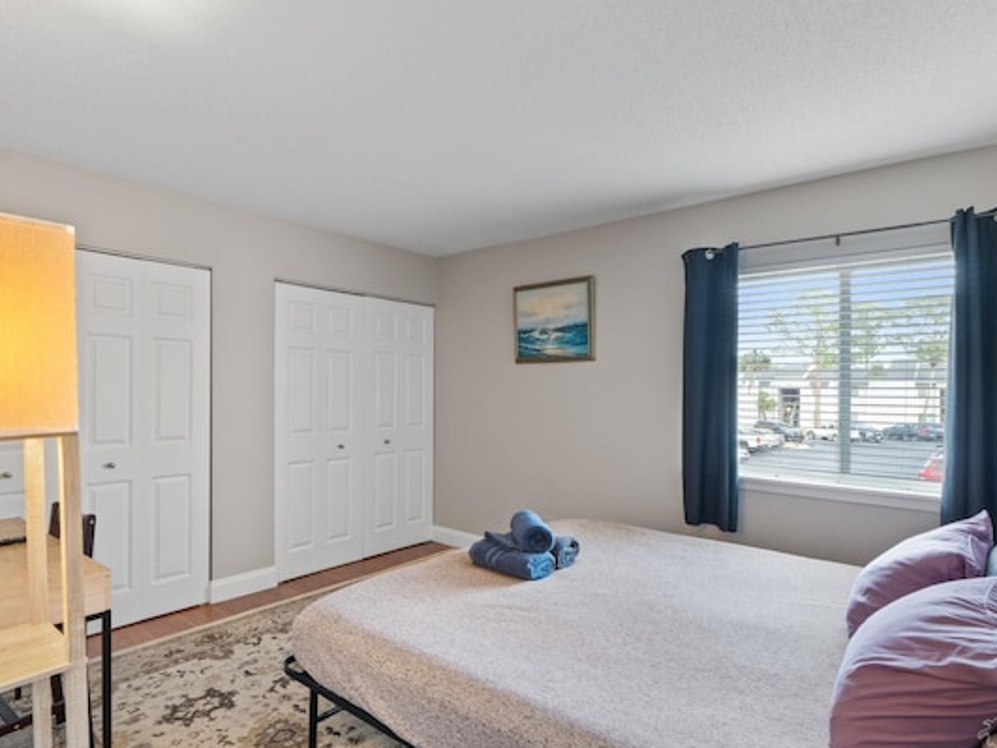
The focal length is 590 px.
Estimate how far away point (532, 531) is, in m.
2.64
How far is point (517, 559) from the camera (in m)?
2.54
